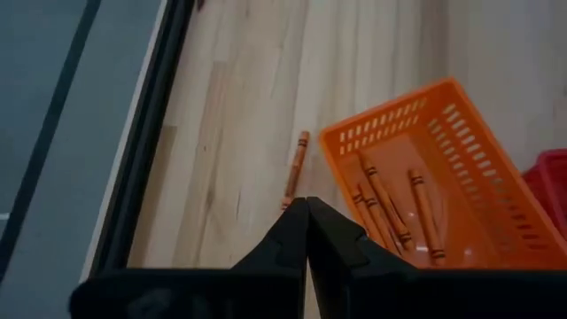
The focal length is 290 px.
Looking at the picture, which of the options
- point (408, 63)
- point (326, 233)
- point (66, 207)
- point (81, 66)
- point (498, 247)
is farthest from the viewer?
point (81, 66)

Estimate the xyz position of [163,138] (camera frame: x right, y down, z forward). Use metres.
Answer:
(-0.122, -0.023, 0.286)

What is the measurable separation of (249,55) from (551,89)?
0.29 m

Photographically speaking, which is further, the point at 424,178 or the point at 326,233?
the point at 424,178

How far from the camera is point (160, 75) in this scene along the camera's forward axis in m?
0.28

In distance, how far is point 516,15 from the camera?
0.28 metres

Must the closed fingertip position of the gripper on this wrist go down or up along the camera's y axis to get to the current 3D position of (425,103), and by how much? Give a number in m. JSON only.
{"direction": "up", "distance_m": 0.067}

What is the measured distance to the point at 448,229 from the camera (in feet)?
0.78

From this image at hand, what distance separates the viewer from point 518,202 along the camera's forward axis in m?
0.20

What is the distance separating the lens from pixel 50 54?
1.27m

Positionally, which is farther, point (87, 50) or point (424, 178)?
point (87, 50)

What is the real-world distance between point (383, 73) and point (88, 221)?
3.807 ft

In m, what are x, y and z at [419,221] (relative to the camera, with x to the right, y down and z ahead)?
(0.113, 0.050, 0.242)

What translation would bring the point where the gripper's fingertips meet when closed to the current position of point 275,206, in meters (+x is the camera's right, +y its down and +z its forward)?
(-0.019, 0.020, 0.149)

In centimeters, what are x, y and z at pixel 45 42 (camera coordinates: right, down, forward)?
(-108.9, -54.0, 128.9)

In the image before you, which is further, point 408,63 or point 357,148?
point 408,63

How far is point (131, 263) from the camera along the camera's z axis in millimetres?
257

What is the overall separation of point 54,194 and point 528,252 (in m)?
1.37

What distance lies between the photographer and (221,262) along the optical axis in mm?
251

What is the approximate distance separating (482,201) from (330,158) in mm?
131

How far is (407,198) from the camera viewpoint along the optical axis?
0.809ft

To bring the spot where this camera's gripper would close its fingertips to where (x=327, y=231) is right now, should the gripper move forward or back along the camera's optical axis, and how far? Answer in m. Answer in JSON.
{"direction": "back", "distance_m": 0.033}

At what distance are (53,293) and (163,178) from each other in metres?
1.09

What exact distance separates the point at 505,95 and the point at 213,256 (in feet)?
1.00

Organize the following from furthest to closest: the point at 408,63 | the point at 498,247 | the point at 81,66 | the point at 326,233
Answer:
the point at 81,66 → the point at 408,63 → the point at 498,247 → the point at 326,233

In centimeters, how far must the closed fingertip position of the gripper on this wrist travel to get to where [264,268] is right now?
5.5

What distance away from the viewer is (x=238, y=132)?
280 millimetres
